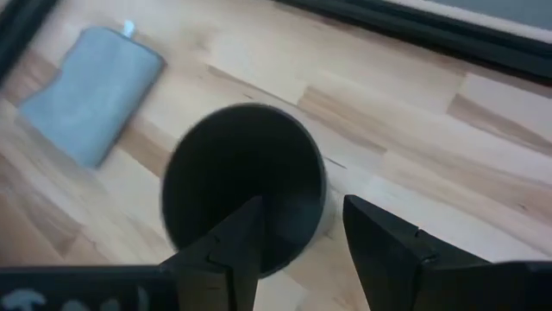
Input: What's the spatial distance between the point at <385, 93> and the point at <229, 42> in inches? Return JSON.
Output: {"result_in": 6.9}
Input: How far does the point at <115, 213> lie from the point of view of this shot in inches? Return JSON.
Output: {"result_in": 11.7}
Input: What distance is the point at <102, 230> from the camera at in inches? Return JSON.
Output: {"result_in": 11.7}
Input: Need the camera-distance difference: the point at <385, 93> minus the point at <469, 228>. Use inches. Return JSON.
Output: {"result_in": 1.7}
